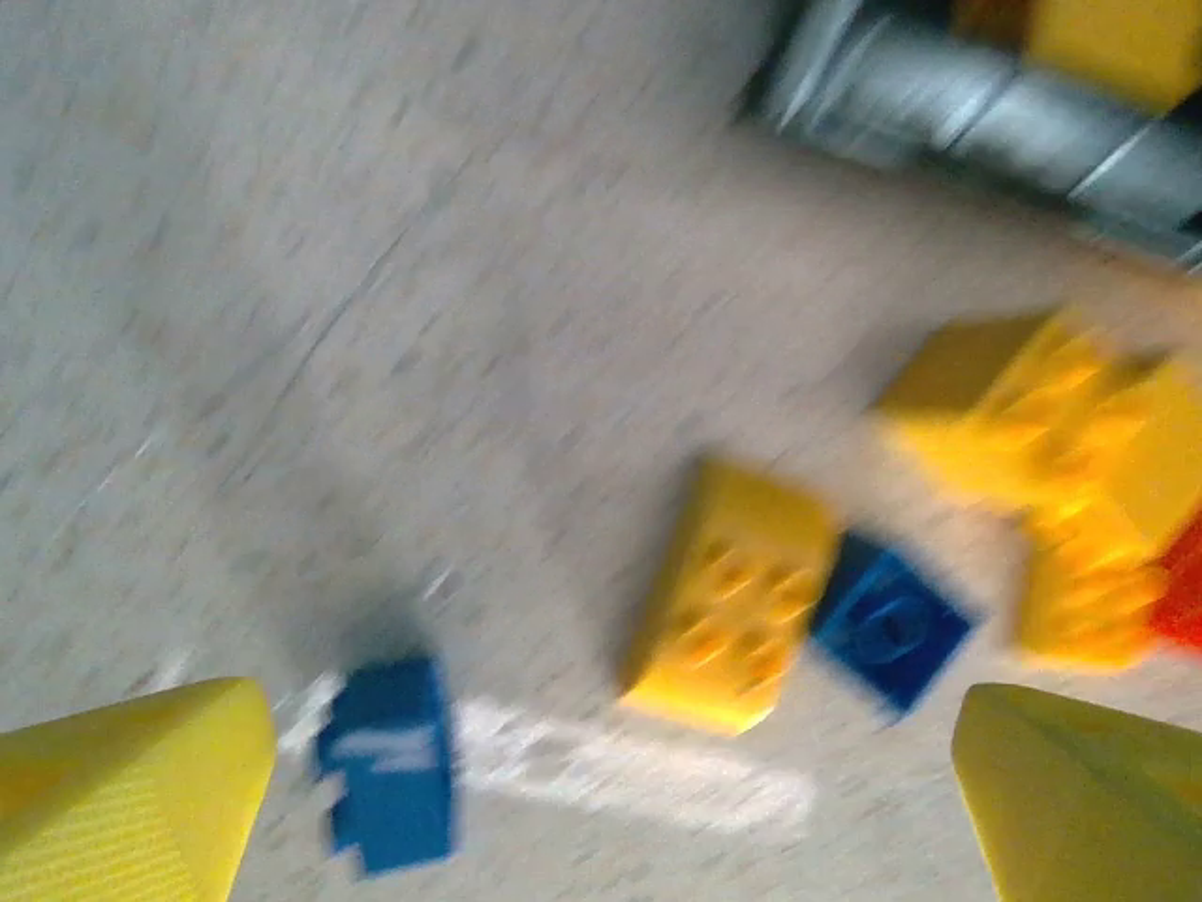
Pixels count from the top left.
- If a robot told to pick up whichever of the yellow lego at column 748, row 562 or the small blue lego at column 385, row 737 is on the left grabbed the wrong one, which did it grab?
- the yellow lego
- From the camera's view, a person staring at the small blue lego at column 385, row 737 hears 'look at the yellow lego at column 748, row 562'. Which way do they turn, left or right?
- right
